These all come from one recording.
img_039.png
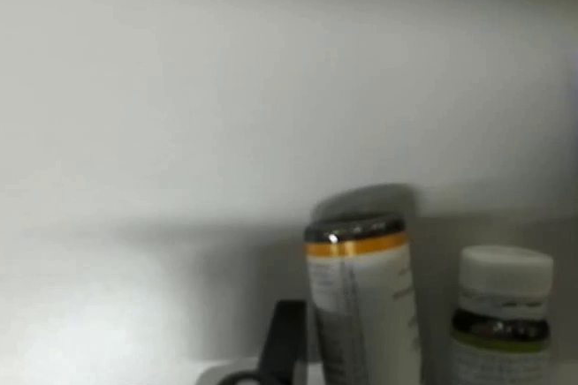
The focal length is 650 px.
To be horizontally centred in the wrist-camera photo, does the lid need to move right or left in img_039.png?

Left.

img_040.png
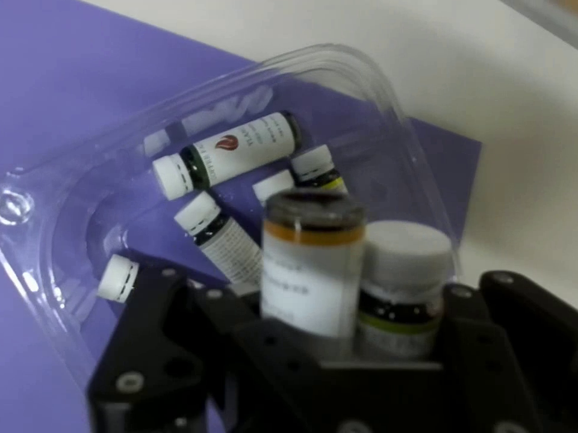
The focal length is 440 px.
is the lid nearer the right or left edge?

Left.

